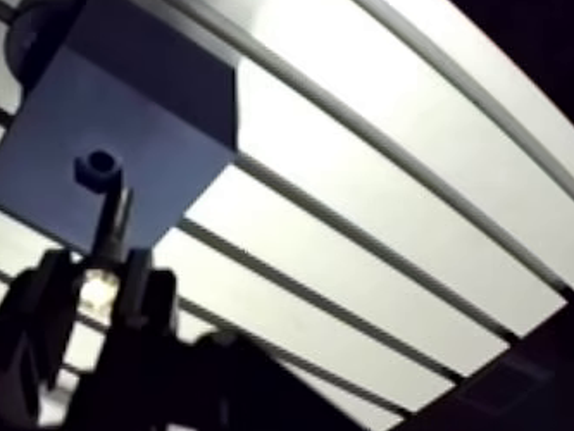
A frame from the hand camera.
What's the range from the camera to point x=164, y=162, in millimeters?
Close to 237 mm.
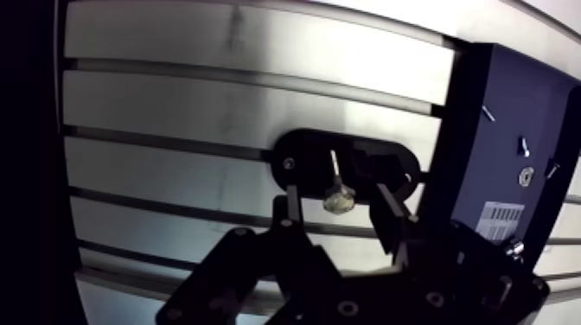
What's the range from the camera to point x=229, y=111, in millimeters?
Close to 210 mm.
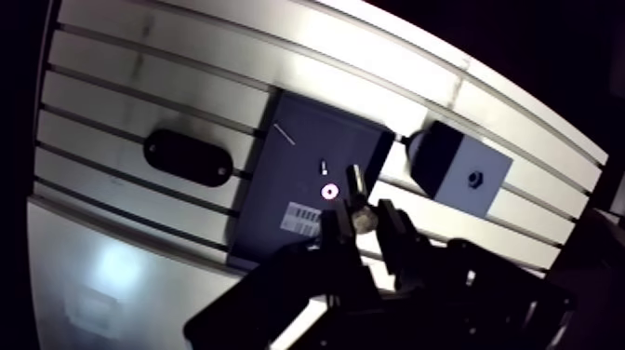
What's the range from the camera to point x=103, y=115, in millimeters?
Close to 359 mm.
